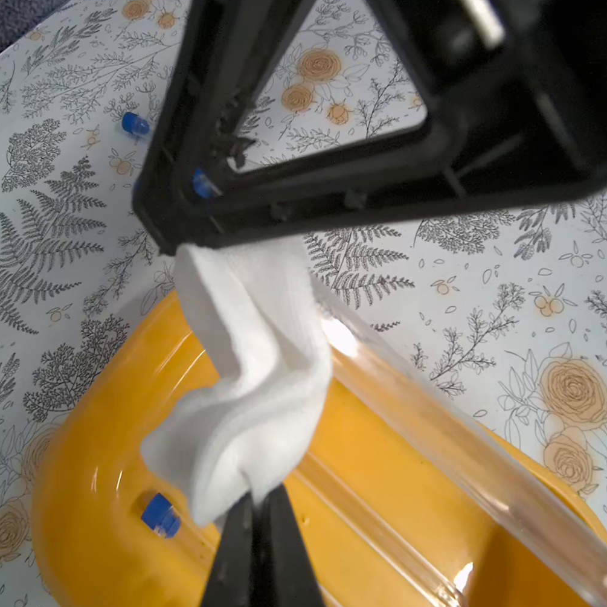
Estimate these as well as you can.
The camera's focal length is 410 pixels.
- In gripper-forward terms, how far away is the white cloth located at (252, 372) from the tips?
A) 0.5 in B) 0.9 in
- A
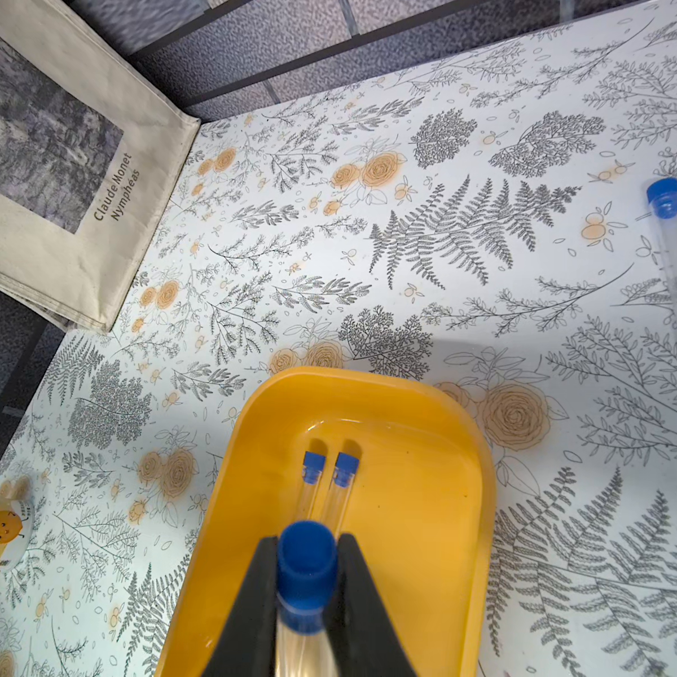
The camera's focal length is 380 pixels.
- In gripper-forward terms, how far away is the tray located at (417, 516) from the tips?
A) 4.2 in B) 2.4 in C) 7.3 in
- A
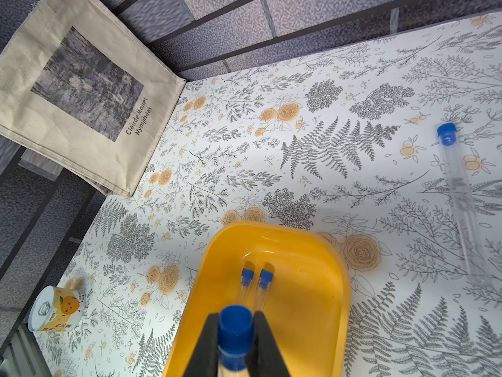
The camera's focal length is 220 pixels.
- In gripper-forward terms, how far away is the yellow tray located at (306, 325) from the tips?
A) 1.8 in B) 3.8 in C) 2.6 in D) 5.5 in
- B
